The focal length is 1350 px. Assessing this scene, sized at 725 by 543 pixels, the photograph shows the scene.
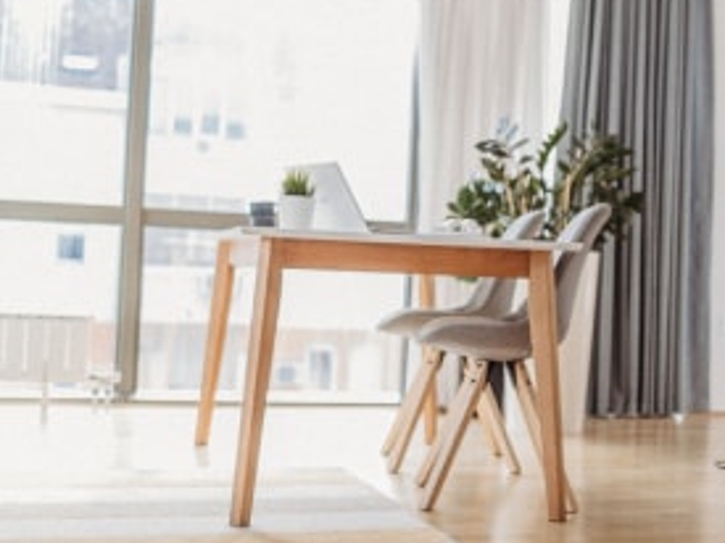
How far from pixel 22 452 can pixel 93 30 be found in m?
2.50

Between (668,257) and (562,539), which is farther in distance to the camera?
(668,257)

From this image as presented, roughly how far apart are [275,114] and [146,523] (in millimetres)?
3546

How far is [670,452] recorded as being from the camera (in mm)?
4900

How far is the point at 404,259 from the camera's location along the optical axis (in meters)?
3.37

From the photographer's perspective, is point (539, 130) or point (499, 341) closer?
point (499, 341)

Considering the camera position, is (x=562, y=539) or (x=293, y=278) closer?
(x=562, y=539)

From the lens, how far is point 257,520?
3.27 meters

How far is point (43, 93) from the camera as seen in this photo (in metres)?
6.28

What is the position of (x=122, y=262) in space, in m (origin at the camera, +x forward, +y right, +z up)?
(6.31, -1.07, 0.04)

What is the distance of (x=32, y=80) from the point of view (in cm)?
628

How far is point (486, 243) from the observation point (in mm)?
3355

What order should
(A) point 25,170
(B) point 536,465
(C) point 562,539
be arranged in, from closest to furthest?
(C) point 562,539 → (B) point 536,465 → (A) point 25,170

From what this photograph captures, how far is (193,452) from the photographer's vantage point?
4554 millimetres

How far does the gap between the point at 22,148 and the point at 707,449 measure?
10.8ft

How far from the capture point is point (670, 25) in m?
6.38

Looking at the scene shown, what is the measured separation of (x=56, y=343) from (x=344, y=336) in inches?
53.3

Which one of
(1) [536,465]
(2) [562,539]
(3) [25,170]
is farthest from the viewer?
(3) [25,170]

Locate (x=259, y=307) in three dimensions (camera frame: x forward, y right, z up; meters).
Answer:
(3.19, -0.23, -0.08)

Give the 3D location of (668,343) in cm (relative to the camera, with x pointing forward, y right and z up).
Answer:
(635, 146, -35)

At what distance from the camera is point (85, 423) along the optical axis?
5379 millimetres

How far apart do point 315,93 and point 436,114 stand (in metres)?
0.60

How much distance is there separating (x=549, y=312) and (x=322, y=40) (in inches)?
138
